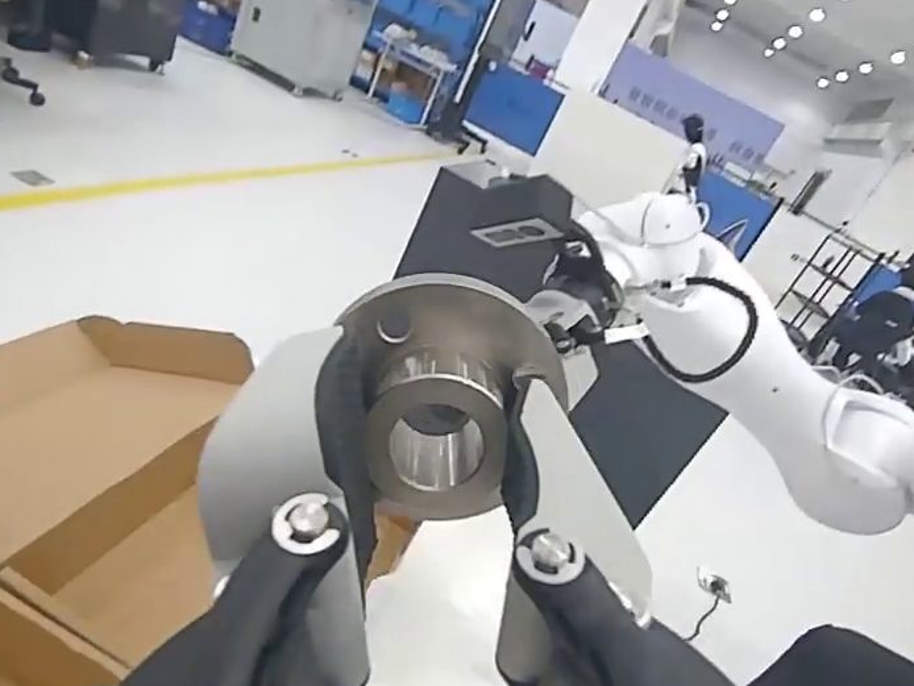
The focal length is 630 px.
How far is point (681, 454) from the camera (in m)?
1.310
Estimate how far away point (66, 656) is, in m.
0.373
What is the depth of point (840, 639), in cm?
120.2
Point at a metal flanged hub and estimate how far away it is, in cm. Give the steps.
Location: (447, 348)
Edge pixels: (437, 275), (485, 510)
Apparent size = √((485 - 437)² + (510 - 275)²) = 240 px
True size ≈ 5.0 cm
Distance from the camera = focal length · true size / apparent size = 630 · 5.0 / 240 = 13.1 cm
